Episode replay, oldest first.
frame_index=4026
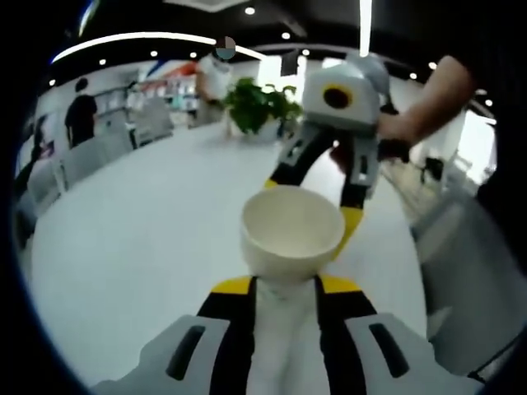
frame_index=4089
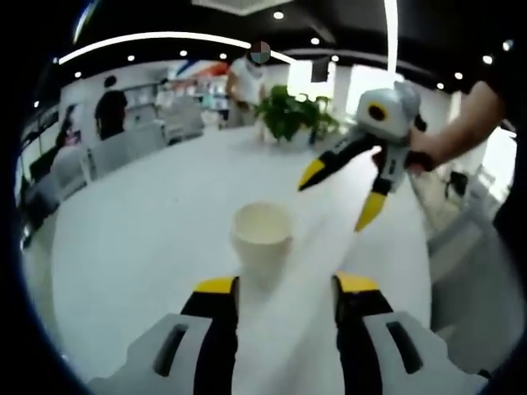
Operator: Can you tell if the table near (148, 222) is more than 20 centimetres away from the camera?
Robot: yes
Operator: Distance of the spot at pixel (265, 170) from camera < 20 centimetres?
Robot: no
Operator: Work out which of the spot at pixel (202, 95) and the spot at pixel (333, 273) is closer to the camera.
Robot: the spot at pixel (333, 273)
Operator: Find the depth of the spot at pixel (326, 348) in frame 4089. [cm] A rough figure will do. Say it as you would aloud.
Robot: sixteen centimetres
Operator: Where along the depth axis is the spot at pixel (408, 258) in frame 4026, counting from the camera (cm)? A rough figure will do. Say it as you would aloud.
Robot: twenty-six centimetres
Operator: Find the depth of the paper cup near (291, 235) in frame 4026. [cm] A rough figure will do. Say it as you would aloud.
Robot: sixteen centimetres
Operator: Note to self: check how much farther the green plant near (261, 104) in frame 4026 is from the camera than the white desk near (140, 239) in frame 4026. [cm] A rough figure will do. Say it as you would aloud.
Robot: thirty-nine centimetres
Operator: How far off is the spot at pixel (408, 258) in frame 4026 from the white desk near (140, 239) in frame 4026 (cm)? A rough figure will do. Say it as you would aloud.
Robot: fifty centimetres
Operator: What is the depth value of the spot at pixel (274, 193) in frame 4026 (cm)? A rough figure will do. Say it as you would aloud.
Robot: fourteen centimetres
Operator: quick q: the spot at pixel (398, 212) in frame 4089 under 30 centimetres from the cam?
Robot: no
